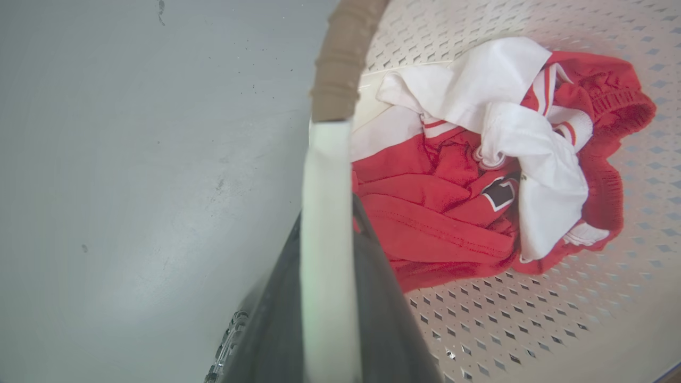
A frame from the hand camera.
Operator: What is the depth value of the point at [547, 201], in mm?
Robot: Close to 204 mm.
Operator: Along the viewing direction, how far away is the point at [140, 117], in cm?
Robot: It's about 41.4 cm away.
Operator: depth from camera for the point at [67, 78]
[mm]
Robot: Close to 391 mm.
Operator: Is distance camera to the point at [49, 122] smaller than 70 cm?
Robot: yes
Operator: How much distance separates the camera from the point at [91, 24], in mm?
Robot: Somewhere near 384 mm.
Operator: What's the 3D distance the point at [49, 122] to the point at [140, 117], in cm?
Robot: roughly 14.7 cm
